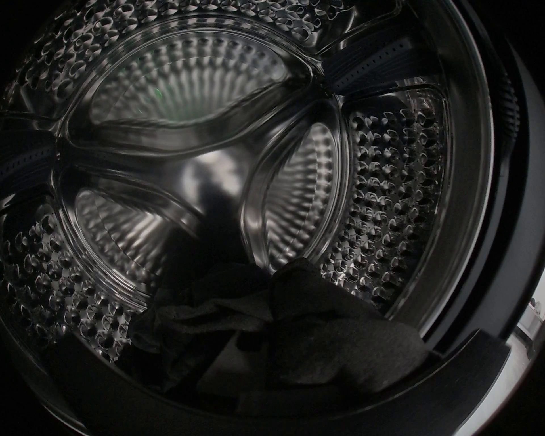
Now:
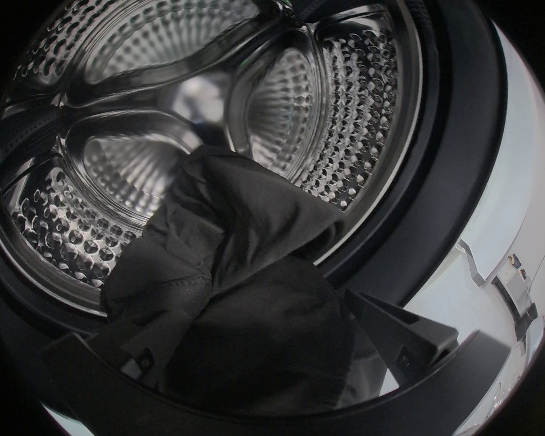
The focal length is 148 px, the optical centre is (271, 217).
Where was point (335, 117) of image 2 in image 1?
[358, 205]
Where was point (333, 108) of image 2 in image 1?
[356, 194]
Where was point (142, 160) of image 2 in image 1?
[138, 235]
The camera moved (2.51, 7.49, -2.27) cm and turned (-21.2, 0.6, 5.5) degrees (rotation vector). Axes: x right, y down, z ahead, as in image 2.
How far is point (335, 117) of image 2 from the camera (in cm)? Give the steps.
Match in image 1: (358, 205)
Lens distortion: too large to triangulate
Estimated depth ≈ 25.0 cm
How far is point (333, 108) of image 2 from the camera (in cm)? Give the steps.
Match in image 1: (356, 194)
Lens distortion: too large to triangulate
Estimated depth ≈ 24.7 cm
